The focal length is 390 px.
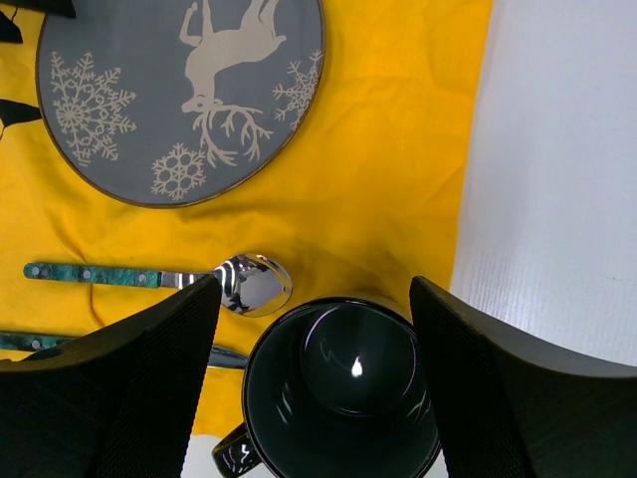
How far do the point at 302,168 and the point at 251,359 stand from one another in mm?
132

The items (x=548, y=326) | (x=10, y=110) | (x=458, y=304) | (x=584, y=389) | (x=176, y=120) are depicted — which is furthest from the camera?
(x=10, y=110)

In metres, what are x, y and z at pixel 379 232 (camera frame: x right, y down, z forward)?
(0.037, -0.004, 0.243)

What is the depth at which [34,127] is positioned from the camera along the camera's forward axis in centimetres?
29.2

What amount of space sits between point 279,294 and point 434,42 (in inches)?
7.30

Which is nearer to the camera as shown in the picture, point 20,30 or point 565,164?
point 565,164

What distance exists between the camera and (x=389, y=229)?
241 millimetres

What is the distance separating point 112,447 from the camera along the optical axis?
75mm

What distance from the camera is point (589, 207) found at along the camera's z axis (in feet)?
0.753

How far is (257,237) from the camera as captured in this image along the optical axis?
0.848 feet

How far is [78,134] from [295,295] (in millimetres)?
195

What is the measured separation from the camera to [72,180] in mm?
287

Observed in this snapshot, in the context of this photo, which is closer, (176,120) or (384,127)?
(384,127)

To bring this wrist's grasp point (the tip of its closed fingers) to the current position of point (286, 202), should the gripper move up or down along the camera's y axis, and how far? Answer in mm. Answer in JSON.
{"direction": "up", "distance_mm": 42}

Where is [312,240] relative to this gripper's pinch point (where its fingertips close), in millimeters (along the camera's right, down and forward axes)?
(-2, -17, 102)

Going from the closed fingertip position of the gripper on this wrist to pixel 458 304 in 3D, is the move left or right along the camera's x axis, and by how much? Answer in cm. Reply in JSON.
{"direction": "right", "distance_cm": 4.4}

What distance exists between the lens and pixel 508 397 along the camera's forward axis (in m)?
0.073

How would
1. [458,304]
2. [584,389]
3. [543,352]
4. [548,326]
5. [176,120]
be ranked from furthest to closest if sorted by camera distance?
[176,120] > [548,326] > [458,304] > [543,352] > [584,389]

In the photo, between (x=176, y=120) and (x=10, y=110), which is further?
(x=10, y=110)

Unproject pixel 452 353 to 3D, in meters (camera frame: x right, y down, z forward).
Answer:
(0.035, 0.030, 0.103)

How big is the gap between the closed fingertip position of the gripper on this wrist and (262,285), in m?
0.104

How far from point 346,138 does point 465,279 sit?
11.6 cm

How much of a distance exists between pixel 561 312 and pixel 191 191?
24.2cm

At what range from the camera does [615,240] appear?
0.743 ft

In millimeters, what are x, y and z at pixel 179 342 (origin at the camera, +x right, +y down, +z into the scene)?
(-39, 29, 108)

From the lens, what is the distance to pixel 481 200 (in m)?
0.241

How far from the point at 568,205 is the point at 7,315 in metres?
0.400
